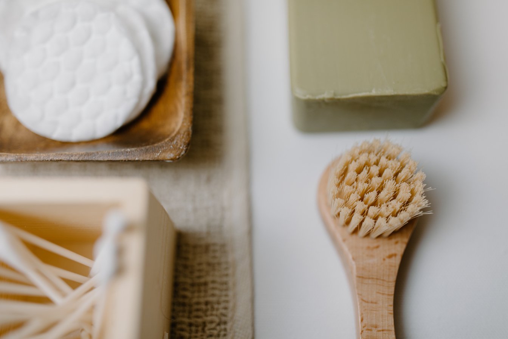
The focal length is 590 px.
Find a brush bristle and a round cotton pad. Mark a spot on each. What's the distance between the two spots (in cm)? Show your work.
Brush bristle: at (376, 189), depth ≈ 25.2 cm
Round cotton pad: at (144, 54), depth ≈ 27.8 cm
Gap in the image plane ≈ 12.1 cm
Depth gap = 27.8 - 25.2 = 2.6 cm
Straight-line distance = √(gap in the image plane² + depth gap²) = √(12.1² + 2.6²) = 12.4 cm
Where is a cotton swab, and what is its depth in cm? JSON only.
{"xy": [50, 246], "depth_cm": 21.2}
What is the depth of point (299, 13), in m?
0.277
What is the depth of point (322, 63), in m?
0.269
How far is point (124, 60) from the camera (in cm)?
27.6
